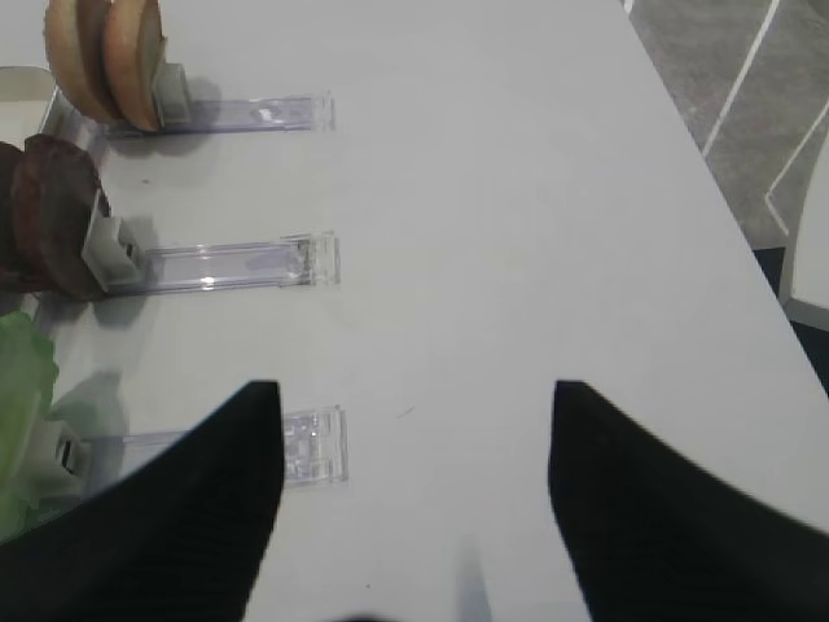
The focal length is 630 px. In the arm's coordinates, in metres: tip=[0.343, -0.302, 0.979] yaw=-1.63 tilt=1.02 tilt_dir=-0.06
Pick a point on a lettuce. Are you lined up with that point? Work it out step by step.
Lettuce: at (23, 390)
Where the gripper would land if lowered straight down: (413, 620)
Gap right in the image ≈ -0.170 m
Gap up in the image ≈ 0.080 m
Image right, in the arm's axes = (cos(yaw), sin(yaw)) = (cos(-1.63), sin(-1.63)) = (-0.059, -0.998)
Image up, in the arm's axes = (-sin(yaw), cos(yaw)) = (0.998, -0.059)
Move = gap right × image right + gap up × image up = -0.170 × (-0.059, -0.998) + 0.080 × (0.998, -0.059) = (0.090, 0.165) m
Goal = tip + move = (0.343, -0.302) + (0.090, 0.165) = (0.433, -0.137) m
Distance to move = √(0.090² + 0.165²) = 0.188 m
Lined up (within 0.02 m)? 0.188 ≥ 0.02, so no
